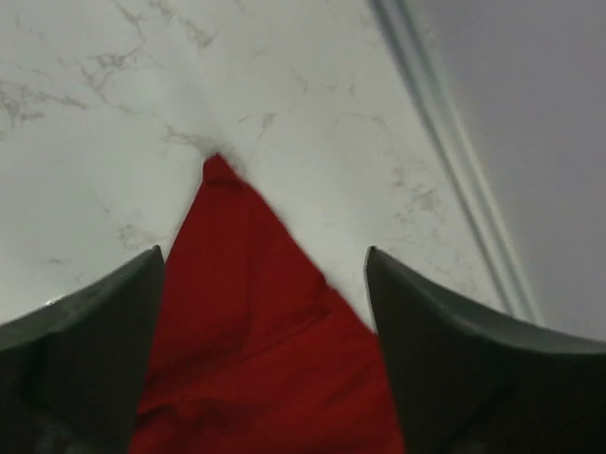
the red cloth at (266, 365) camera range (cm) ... 32.2
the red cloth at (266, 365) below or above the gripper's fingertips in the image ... below
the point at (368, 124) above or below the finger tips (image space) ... above
